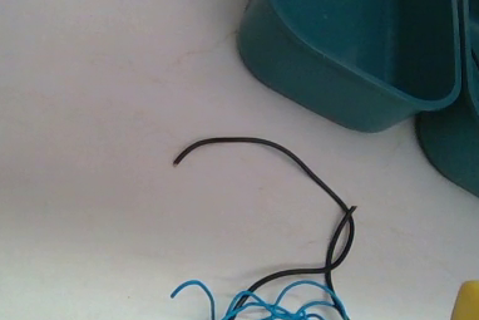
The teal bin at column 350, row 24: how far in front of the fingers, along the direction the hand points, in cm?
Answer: 36.4 cm
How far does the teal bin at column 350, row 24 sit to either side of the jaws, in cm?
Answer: 13.3 cm right
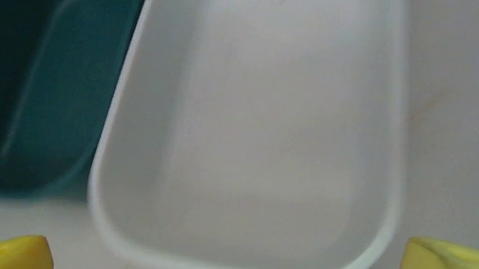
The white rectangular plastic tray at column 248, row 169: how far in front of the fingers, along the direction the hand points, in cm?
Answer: 13.4 cm
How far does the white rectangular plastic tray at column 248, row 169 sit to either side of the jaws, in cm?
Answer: 1.5 cm right
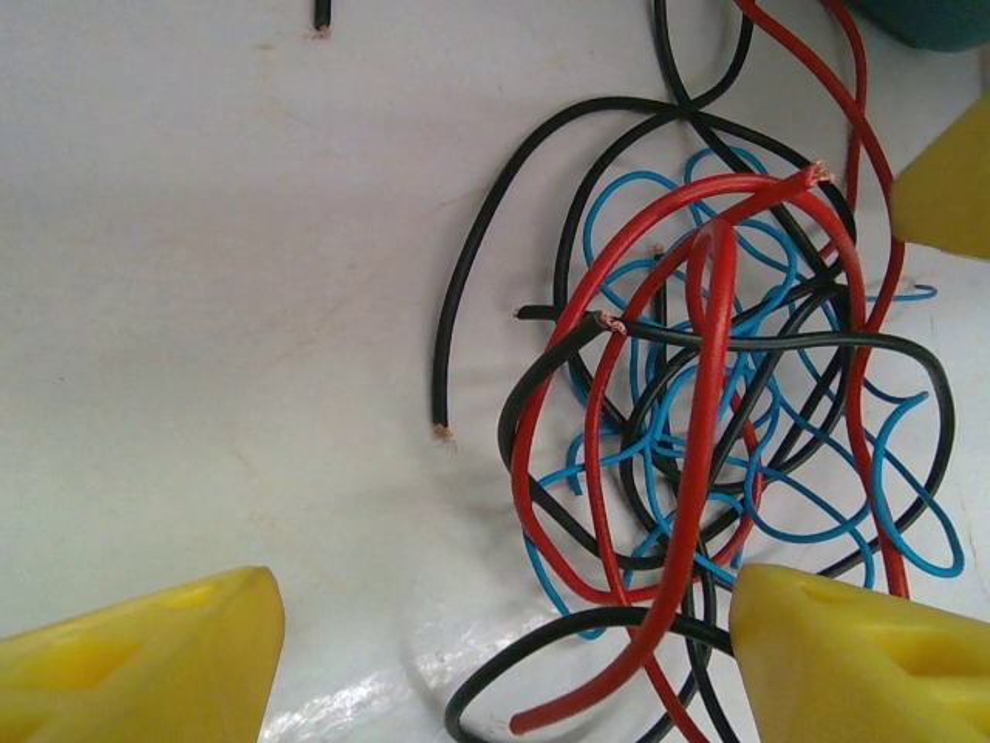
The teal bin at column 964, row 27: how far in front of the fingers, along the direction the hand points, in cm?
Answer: 17.2 cm
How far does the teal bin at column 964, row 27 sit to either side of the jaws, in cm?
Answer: 15.9 cm right
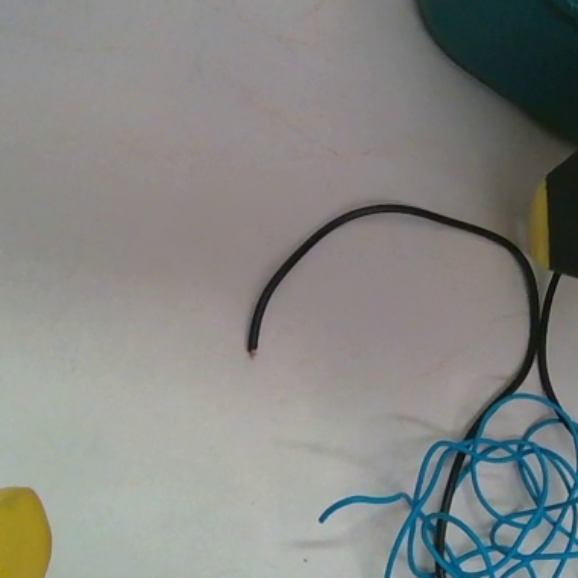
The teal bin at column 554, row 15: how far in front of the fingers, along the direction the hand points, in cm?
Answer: 17.2 cm
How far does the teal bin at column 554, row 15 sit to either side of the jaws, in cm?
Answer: 7.8 cm right
